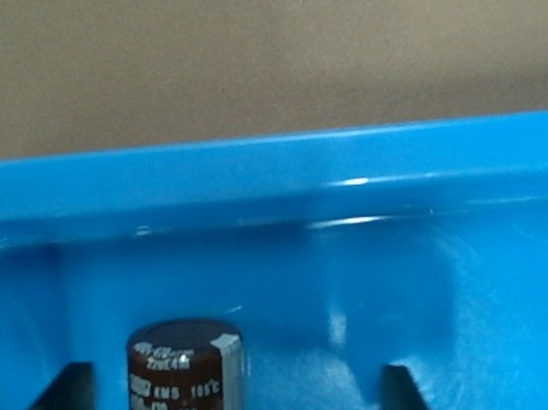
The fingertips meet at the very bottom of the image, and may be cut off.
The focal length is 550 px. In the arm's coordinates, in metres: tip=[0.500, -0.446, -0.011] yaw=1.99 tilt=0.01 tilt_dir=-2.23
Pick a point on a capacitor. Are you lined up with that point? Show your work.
Capacitor: at (183, 359)
Spot straight below the gripper: (236, 402)
Error right in the picture ~ -0.010 m
Error up in the picture ~ 0.026 m
Picture right, in the arm's axes = (cos(yaw), sin(yaw)) = (cos(1.99), sin(1.99)) = (-0.407, 0.913)
Picture up, in the arm's axes = (-sin(yaw), cos(yaw)) = (-0.913, -0.407)
Move = error right * picture right + error up * picture up = -0.010 * (-0.407, 0.913) + 0.026 * (-0.913, -0.407) = (-0.020, -0.020) m
Goal = tip + move = (0.500, -0.446) + (-0.020, -0.020) = (0.480, -0.466) m
Length of the move = sqrt((-0.020)**2 + (-0.020)**2) = 0.028 m
Lined up (within 0.02 m)? 0.028 >= 0.02, so no
